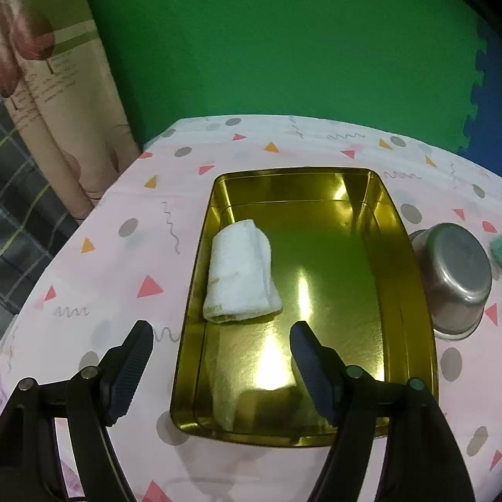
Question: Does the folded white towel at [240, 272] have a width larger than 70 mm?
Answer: no

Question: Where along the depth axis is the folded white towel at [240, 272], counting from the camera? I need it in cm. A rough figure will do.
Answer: around 19 cm

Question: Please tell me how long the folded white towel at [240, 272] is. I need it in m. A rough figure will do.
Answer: around 0.08 m

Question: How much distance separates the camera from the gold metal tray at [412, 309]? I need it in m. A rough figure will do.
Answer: around 0.14 m

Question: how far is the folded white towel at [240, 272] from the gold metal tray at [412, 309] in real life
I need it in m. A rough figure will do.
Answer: around 0.14 m

